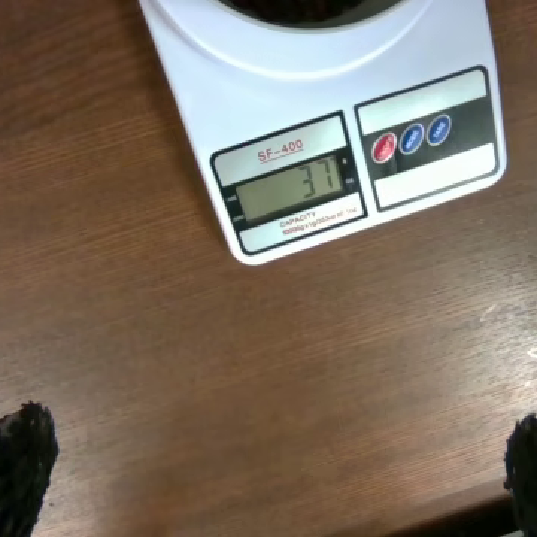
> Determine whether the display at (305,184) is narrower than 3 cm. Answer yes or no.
yes
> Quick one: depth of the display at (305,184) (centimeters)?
24 cm
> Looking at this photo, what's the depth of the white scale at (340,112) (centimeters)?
23 cm
